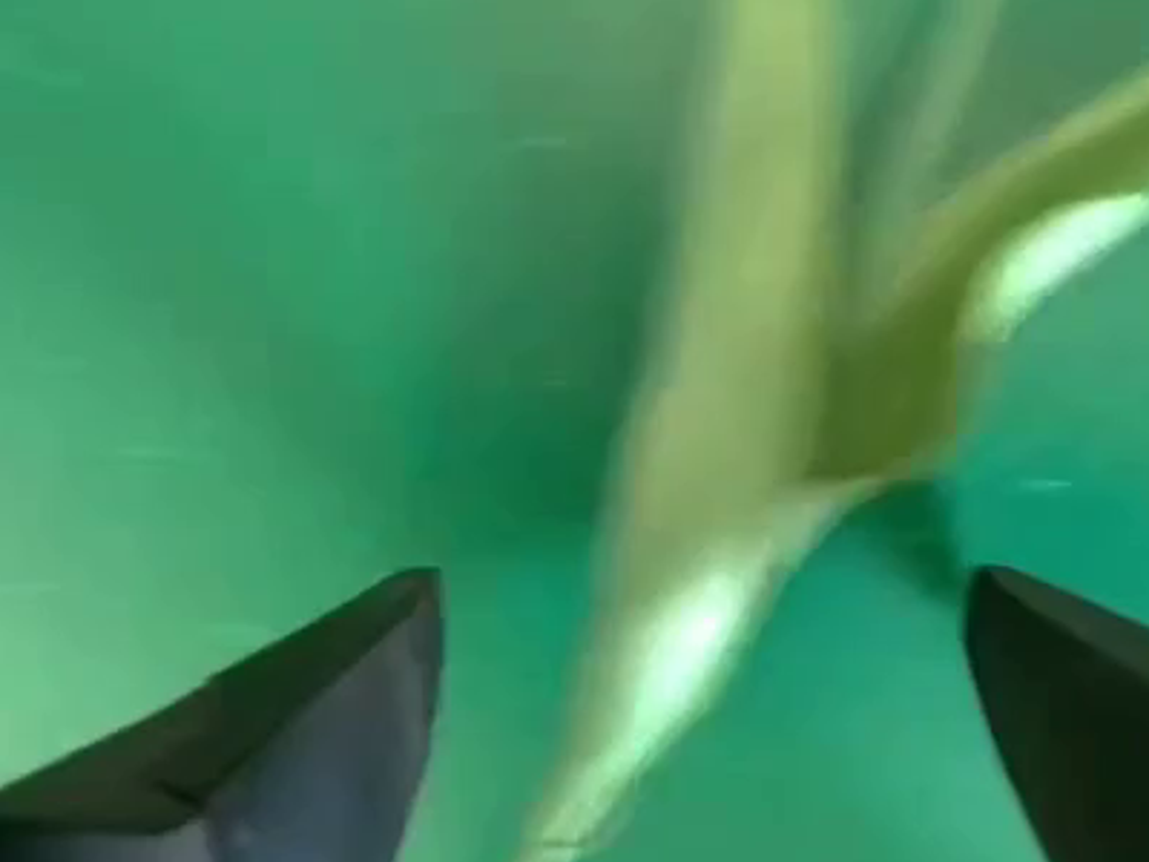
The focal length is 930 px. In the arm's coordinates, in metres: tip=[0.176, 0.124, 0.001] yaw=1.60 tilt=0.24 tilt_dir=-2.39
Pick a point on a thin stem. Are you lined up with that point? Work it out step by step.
Thin stem: pixel (705, 590)
Going straight down, the gripper lands at: (718, 597)
Error right in the picture: about -0.001 m
Error up in the picture: about 0.002 m
Picture right, in the arm's axes = (cos(yaw), sin(yaw)) = (cos(1.60), sin(1.60)) = (-0.029, 1.000)
Picture up, in the arm's axes = (-sin(yaw), cos(yaw)) = (-1.000, -0.029)
Move = error right * picture right + error up * picture up = -0.001 * (-0.029, 1.000) + 0.002 * (-1.000, -0.029) = (-0.002, -0.001) m
Goal = tip + move = (0.176, 0.124) + (-0.002, -0.001) = (0.174, 0.123) m
Length of the move = sqrt((-0.002)^2 + (-0.001)^2) = 0.002 m
Lined up (within 0.02 m)? 0.002 < 0.02, so yes
